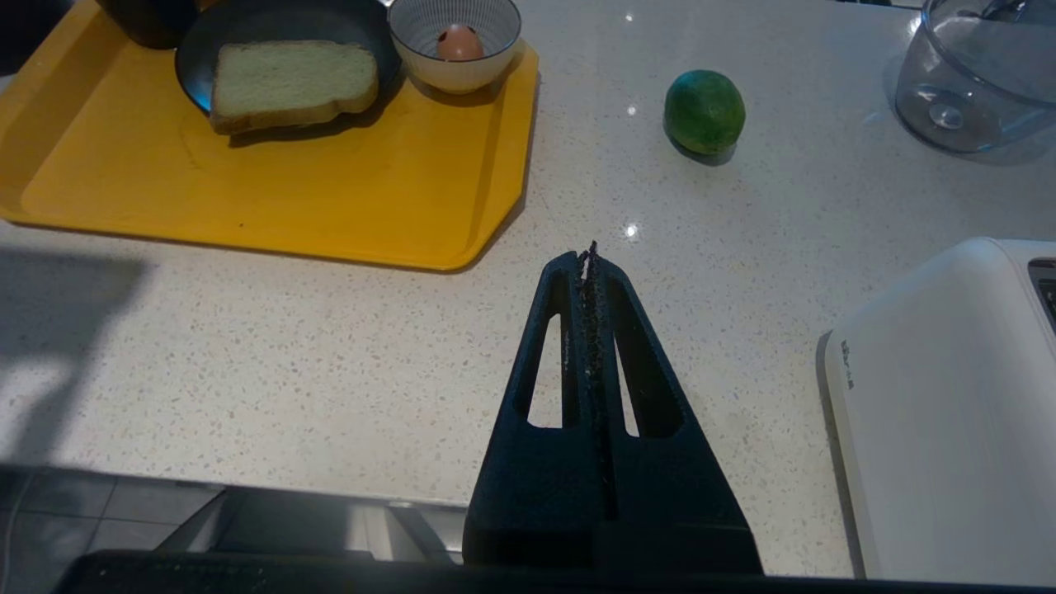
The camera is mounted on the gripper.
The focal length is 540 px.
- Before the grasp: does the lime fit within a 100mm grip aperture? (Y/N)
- Y
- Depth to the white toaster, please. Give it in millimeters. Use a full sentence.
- The depth at the white toaster is 272mm.
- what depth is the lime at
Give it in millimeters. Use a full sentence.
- The estimated depth of the lime from the camera is 442mm.
